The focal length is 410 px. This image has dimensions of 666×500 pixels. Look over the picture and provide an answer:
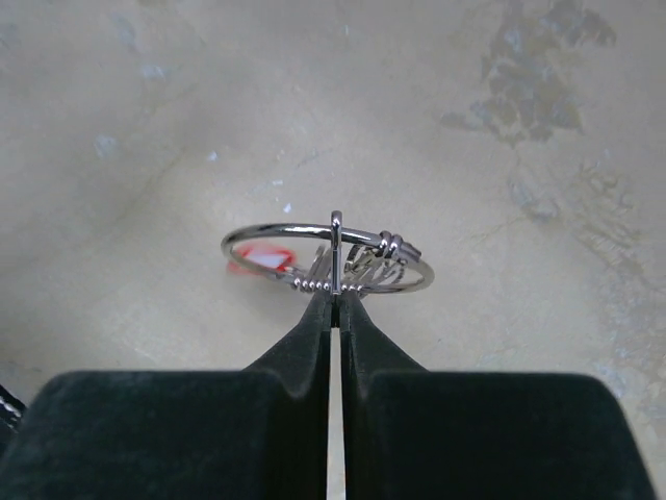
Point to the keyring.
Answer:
(273, 228)

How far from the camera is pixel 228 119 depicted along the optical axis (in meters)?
0.321

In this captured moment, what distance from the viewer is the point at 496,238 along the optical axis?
318 millimetres

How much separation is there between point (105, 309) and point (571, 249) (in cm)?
36.0

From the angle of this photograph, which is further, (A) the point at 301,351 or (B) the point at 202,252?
(B) the point at 202,252

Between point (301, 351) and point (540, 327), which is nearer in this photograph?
point (301, 351)

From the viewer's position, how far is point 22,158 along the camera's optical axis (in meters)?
0.312

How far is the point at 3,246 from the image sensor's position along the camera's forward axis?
30.4 cm

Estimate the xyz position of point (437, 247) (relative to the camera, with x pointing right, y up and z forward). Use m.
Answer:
(0.075, 0.006, 0.315)

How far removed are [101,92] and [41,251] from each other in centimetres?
13.2

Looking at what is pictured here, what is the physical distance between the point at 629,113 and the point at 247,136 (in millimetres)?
314

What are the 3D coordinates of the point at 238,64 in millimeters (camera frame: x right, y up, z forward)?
(-81, 154, 327)

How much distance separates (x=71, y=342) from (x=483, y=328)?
30.7 cm

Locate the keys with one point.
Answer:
(359, 269)

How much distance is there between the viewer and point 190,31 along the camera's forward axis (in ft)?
1.078

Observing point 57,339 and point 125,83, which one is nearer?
point 57,339

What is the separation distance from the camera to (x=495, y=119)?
1.080 ft

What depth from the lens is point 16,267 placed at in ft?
0.992

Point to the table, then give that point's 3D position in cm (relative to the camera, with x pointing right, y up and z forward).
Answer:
[156,104], at (-14.5, 11.9, 32.0)

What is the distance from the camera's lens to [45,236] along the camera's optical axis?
1.002 ft
